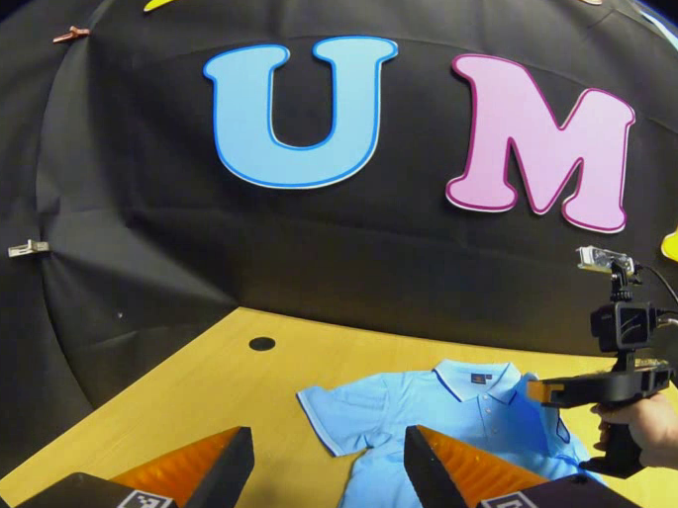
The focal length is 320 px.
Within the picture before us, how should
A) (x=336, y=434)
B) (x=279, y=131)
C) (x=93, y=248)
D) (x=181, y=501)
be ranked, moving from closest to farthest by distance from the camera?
(x=181, y=501) < (x=336, y=434) < (x=279, y=131) < (x=93, y=248)

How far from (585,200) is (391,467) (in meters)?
0.54

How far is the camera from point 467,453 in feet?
0.33

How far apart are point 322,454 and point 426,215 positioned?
16.45 inches

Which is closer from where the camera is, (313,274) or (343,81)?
(343,81)

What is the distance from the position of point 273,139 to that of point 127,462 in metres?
0.57

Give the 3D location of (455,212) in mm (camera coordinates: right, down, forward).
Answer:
(183, -77, 481)

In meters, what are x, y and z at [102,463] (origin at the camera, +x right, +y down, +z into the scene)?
(-0.299, 0.279, 0.225)

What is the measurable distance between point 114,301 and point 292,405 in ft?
1.65

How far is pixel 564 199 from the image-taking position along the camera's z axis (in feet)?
1.38

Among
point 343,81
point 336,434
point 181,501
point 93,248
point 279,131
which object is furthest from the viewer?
point 93,248

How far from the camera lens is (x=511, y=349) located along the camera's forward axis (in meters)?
0.58

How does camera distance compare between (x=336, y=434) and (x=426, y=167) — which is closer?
(x=336, y=434)

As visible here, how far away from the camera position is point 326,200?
522 millimetres

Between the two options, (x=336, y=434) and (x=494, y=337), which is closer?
(x=336, y=434)

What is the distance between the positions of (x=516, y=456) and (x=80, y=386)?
0.88 m

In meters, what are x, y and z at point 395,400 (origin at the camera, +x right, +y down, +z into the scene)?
(0.090, 0.260, 0.449)

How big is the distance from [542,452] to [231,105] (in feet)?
2.54

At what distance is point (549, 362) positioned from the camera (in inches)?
20.32

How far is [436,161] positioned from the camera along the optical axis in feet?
1.50

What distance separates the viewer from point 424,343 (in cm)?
60.8

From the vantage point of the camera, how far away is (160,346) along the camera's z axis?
0.66 metres

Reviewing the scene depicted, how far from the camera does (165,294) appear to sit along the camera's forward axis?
0.65 m
